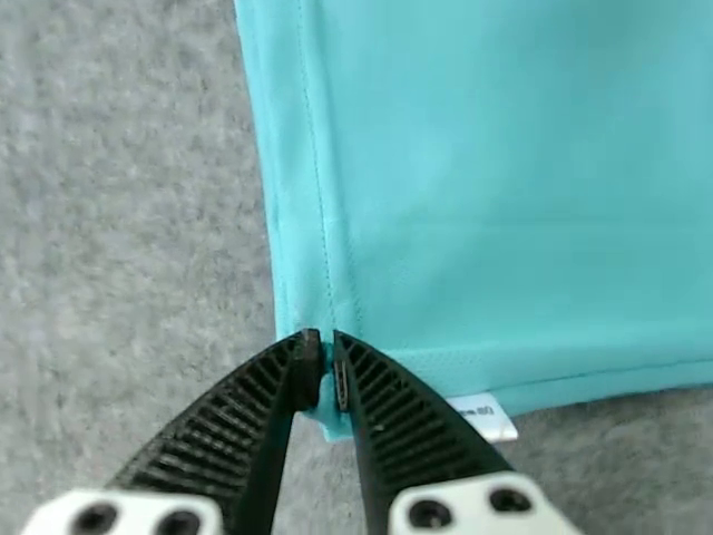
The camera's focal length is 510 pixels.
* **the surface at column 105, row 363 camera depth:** 166 mm
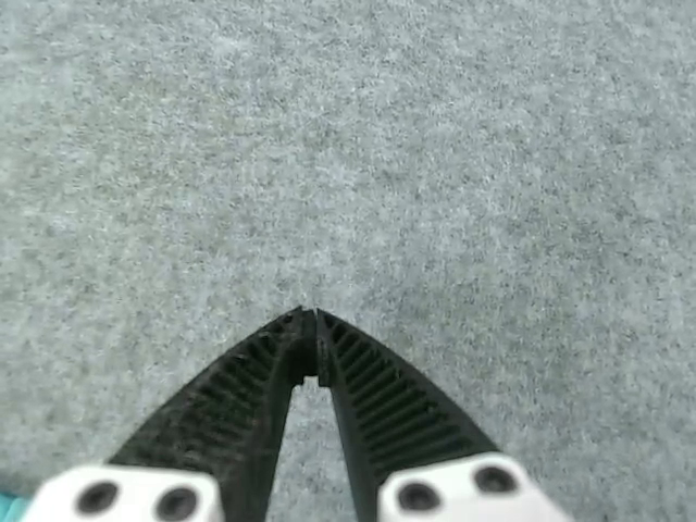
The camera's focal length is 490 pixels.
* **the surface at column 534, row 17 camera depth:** 233 mm
